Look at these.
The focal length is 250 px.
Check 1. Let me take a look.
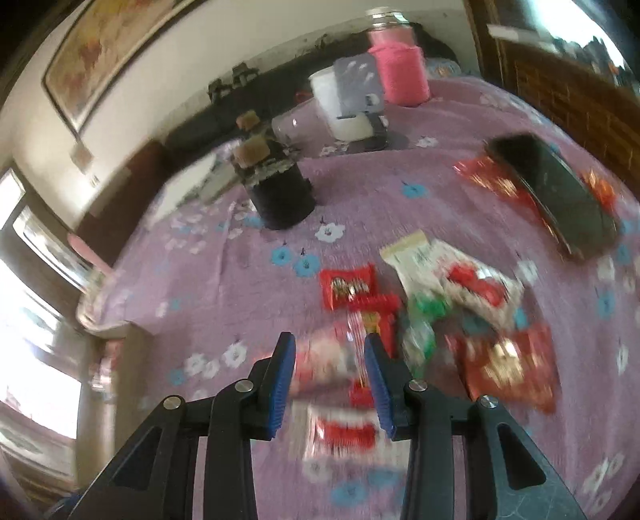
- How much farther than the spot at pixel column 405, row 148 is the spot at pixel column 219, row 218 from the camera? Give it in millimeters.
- Roughly 72 millimetres.
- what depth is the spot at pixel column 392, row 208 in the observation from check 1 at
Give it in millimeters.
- Roughly 202 millimetres.
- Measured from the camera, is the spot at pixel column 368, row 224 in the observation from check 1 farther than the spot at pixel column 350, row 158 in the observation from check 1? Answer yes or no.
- No.
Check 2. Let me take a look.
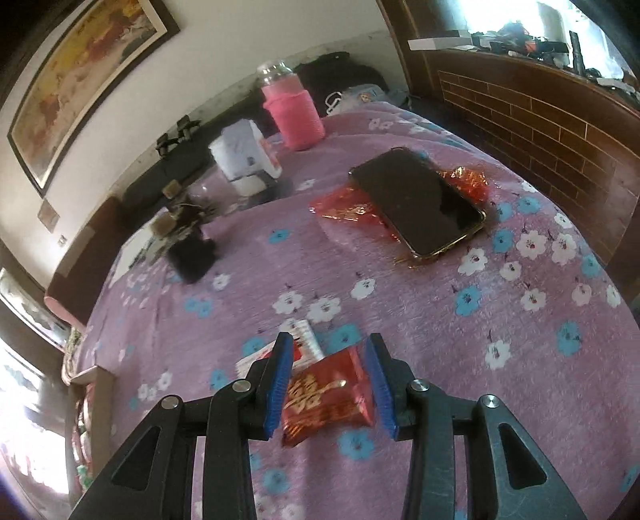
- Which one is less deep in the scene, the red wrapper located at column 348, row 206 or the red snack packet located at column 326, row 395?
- The red snack packet.
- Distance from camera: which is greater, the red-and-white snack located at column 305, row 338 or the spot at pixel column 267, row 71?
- The spot at pixel column 267, row 71.
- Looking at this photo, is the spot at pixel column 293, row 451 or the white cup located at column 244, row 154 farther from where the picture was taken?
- The white cup located at column 244, row 154.
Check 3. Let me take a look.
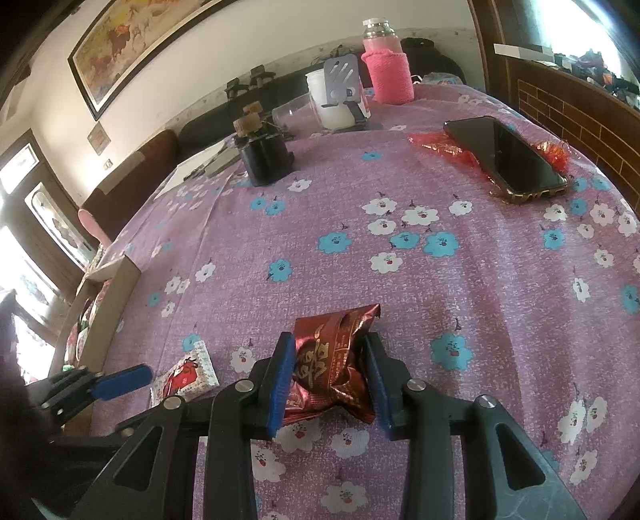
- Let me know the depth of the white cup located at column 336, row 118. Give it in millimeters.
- Roughly 320 millimetres.
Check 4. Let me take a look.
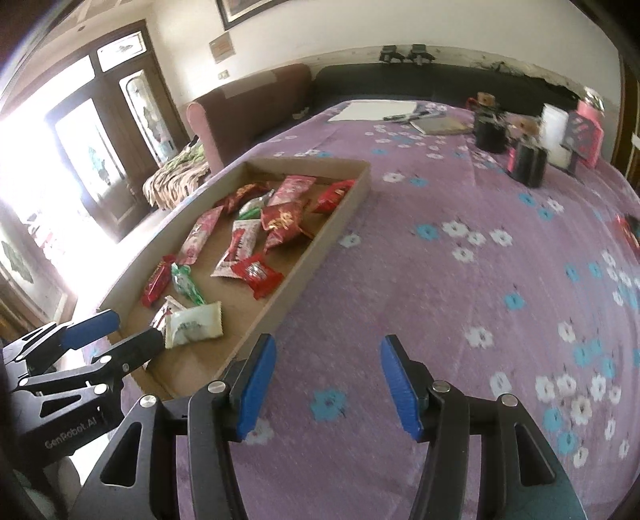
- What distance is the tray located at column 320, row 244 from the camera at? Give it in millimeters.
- Roughly 190 millimetres.
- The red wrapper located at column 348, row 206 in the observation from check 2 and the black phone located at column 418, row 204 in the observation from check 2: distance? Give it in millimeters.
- Roughly 68 millimetres.
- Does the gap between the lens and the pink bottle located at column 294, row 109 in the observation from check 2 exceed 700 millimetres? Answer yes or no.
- No.
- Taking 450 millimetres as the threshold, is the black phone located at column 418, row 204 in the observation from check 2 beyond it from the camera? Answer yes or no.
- No.
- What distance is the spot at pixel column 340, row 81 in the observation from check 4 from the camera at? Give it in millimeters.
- Roughly 1234 millimetres.
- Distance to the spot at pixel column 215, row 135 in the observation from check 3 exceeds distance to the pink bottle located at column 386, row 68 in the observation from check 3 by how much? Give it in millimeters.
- Roughly 979 millimetres.
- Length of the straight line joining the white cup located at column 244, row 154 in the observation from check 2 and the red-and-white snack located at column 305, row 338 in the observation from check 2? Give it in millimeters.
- Roughly 258 millimetres.
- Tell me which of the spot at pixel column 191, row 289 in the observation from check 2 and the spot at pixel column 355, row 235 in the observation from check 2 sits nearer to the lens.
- The spot at pixel column 355, row 235 in the observation from check 2.
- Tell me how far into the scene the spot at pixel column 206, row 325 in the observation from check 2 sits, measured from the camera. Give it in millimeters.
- Roughly 231 millimetres.
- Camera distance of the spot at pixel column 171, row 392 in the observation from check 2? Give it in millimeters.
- Roughly 196 millimetres.
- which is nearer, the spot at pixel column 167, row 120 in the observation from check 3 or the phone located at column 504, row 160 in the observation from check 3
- The phone located at column 504, row 160 in the observation from check 3.
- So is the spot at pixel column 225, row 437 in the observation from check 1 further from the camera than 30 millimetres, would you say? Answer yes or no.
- Yes.
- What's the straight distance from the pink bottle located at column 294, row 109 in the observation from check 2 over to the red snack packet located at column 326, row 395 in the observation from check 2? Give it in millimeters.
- Roughly 414 millimetres.
